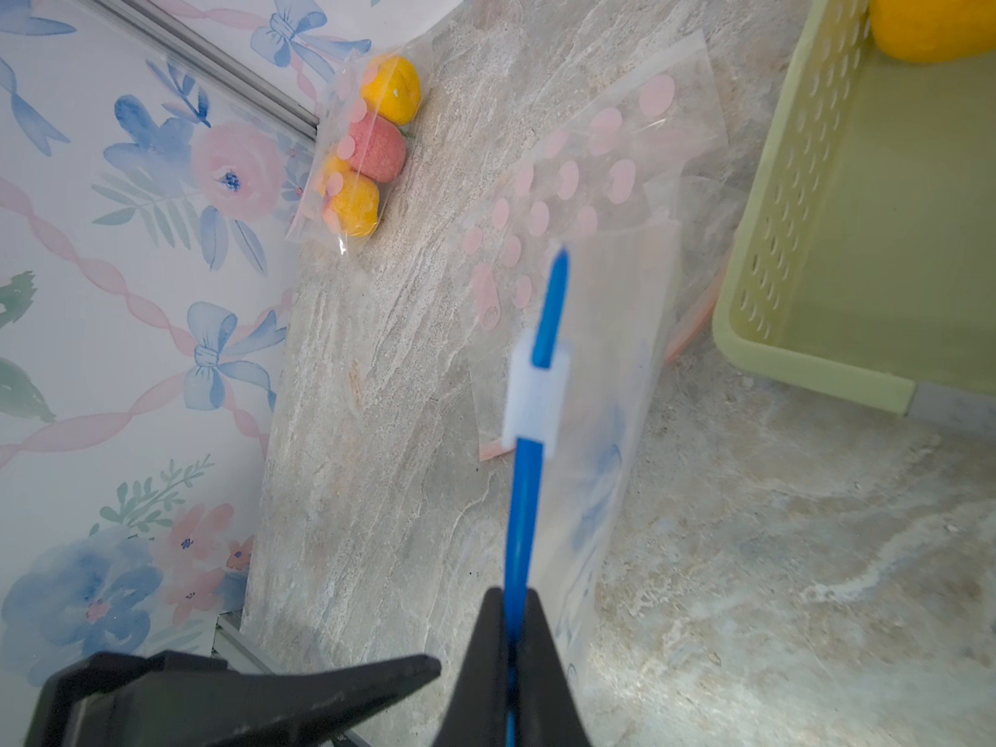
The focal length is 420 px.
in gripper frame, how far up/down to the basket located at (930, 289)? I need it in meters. Up: 0.033 meters.
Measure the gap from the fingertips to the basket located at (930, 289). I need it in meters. 0.238 meters.
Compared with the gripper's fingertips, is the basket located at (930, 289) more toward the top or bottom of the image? Top.
